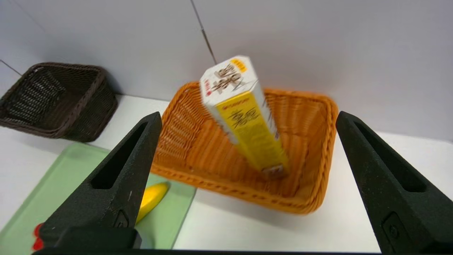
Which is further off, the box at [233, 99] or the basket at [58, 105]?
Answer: It's the basket.
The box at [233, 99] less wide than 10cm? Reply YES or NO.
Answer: YES
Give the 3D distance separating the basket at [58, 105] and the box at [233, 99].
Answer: Roughly 678mm in a straight line.
